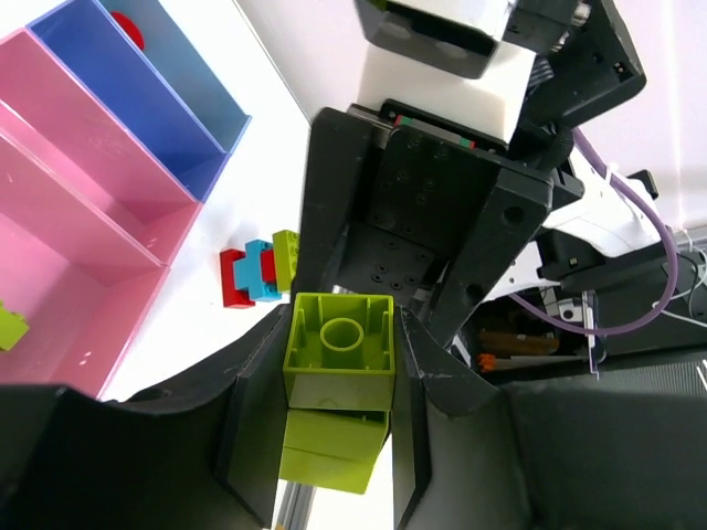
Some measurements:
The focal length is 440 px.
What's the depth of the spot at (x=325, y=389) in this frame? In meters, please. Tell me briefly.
The spot at (x=325, y=389) appears at a camera distance of 0.13 meters.
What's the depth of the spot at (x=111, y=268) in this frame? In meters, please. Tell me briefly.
The spot at (x=111, y=268) appears at a camera distance of 0.34 meters.
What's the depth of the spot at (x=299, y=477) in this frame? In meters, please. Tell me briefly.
The spot at (x=299, y=477) appears at a camera distance of 0.16 meters.
